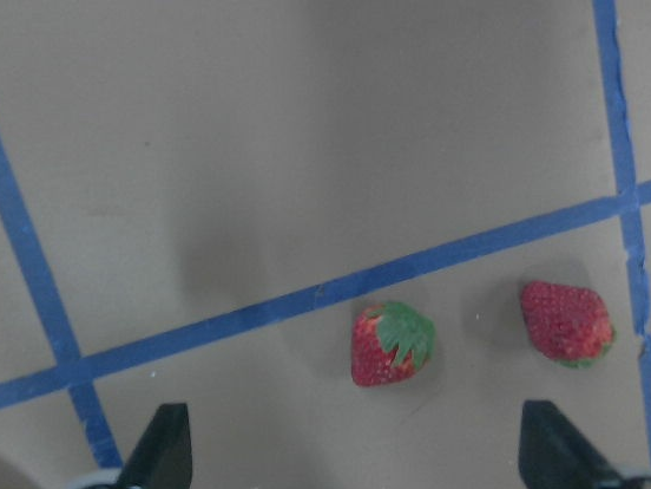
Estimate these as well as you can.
breadth of the strawberry at pixel (393,337) (inches): 1.2
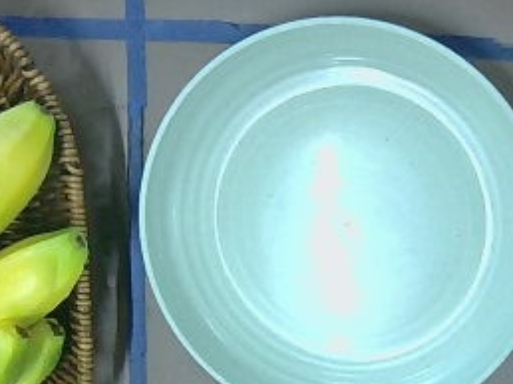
breadth of the plate (inches): 7.7
